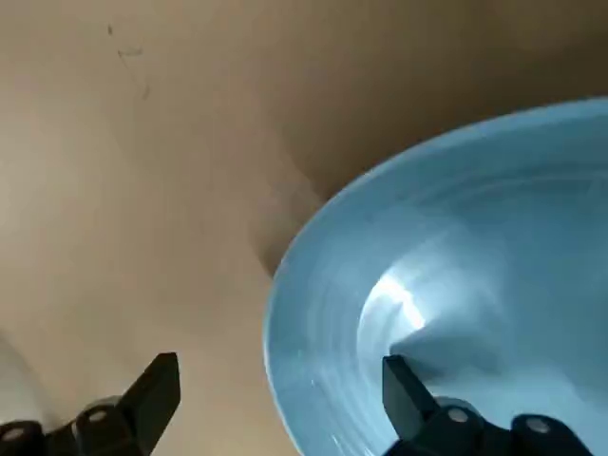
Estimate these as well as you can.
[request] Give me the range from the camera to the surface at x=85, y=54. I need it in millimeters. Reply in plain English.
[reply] From where the picture was taken, the surface at x=85, y=54 is about 165 mm away.
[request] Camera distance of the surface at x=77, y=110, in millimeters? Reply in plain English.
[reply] From where the picture was taken, the surface at x=77, y=110 is about 183 mm away.
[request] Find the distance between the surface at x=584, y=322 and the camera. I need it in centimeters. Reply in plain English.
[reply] The camera sees the surface at x=584, y=322 at a depth of 10.5 cm.
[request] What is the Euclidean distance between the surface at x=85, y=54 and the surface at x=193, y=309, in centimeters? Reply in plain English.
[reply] The direct distance between the surface at x=85, y=54 and the surface at x=193, y=309 works out to 13.3 cm.
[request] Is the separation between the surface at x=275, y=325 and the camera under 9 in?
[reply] yes
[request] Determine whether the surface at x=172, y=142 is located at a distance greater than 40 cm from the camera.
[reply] no
